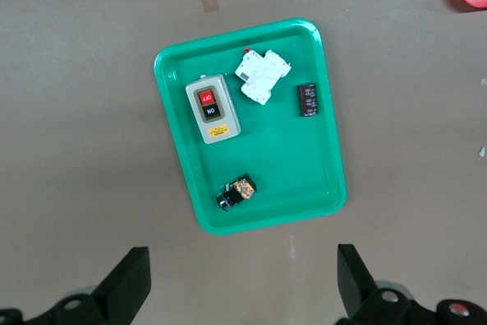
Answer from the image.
In which direction and by how much should the end effector translate sideways to align with the green tray near (289, 152)? Give it in m. Just the number. Use signs: + is right.
Answer:
0.051
From the fingertips, how far forward (along the gripper axis) is the green tray near (289, 152)? Give it in m. Just the number.
Answer:
0.389
